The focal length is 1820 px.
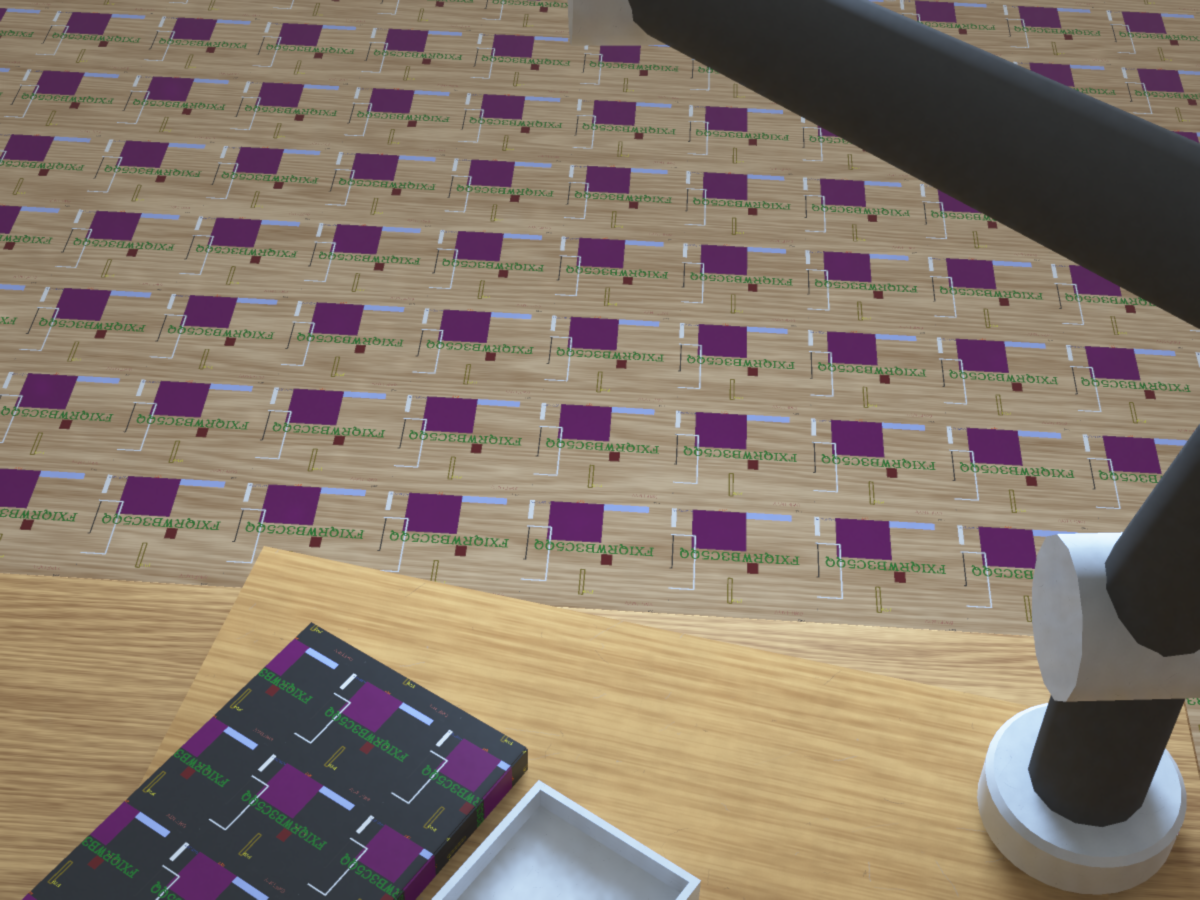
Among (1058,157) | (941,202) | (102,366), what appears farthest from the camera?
(941,202)

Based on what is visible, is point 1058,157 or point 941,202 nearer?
point 1058,157

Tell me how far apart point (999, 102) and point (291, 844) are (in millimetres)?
542

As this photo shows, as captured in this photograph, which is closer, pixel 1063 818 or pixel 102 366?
pixel 1063 818

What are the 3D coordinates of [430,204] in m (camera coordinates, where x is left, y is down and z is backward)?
(0.267, -0.386, -2.868)

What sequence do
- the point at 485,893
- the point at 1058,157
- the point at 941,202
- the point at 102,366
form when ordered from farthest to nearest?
the point at 941,202
the point at 102,366
the point at 485,893
the point at 1058,157

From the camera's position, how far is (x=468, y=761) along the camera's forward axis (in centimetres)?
104.0

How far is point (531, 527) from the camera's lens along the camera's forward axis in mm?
2381

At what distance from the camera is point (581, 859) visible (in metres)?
1.016

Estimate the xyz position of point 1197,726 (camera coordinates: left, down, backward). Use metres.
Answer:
(-0.714, 0.330, -2.177)

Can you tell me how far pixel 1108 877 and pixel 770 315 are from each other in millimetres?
1755

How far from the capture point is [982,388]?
8.508 feet

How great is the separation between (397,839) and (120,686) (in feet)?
0.705

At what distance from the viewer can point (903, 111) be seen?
835 millimetres

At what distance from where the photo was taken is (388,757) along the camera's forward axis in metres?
1.040

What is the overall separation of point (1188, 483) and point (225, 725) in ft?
1.843

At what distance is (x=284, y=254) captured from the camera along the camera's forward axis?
2.770 m

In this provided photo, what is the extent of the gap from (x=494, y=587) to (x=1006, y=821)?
134.7 centimetres

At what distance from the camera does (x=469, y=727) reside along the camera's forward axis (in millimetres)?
1057

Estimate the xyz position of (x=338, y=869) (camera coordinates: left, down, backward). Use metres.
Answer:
(0.142, 0.227, -0.987)

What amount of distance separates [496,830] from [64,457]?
1.600 m

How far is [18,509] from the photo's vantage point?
2382 mm

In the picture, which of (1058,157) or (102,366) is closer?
(1058,157)
